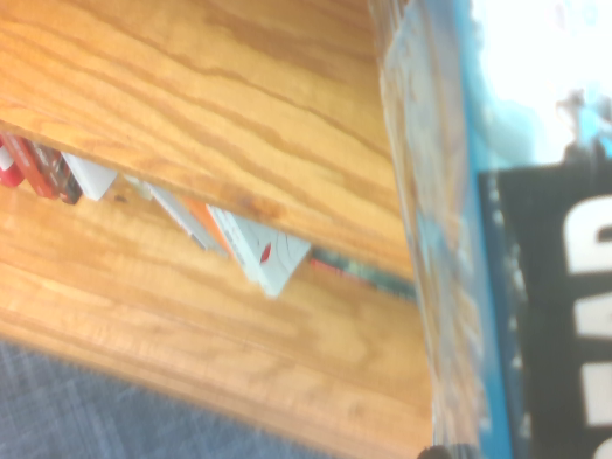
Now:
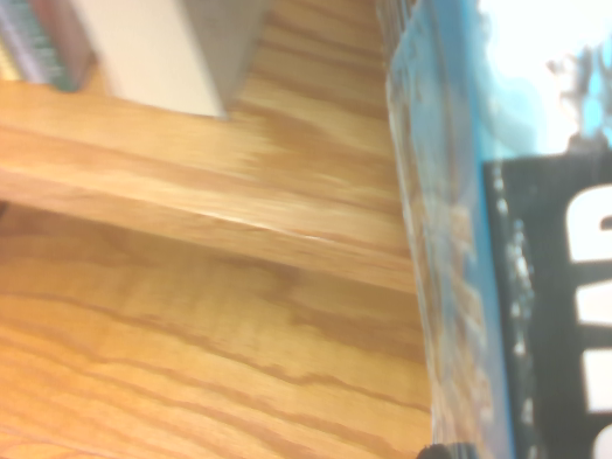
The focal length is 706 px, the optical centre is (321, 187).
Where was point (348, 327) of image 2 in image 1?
[258, 34]
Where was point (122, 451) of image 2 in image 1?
[29, 99]
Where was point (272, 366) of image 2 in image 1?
[181, 54]
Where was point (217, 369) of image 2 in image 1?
[128, 48]
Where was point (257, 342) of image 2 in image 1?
[169, 32]
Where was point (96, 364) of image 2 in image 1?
[10, 23]
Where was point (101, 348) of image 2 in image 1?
[16, 10]
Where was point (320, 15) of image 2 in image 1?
out of view
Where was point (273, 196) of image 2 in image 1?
out of view
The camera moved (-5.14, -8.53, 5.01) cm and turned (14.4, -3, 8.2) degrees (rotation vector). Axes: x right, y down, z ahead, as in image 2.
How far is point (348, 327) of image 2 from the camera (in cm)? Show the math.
Same point in image 1: (258, 34)
Lens distortion: small
Without the rotation = (258, 34) rotated by (-14.4, 3, -8.2) degrees = (288, 221)
Parallax in y = 221 - 327 = -106 px
Pixels from centre = 221 - 187 = 34 px
Depth = (focal length * move down - pixels from centre * move ahead) / parallax = (706 * (-8.53) - 34 * 5.01) / (-106) = (-6022.18 - 170.34) / (-106) = -6192.52 / (-106) = 58.4 cm
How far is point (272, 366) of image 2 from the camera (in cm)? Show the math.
Same point in image 1: (181, 54)
Lens distortion: small
Without the rotation = (181, 54) rotated by (-14.4, 3, -8.2) degrees = (216, 251)
Parallax in y = 251 - 366 = -115 px
Pixels from centre = 251 - 187 = 64 px
Depth = (focal length * move down - pixels from centre * move ahead) / parallax = (706 * (-8.53) - 64 * 5.01) / (-115) = (-6022.18 - 320.64) / (-115) = -6342.82 / (-115) = 55.2 cm
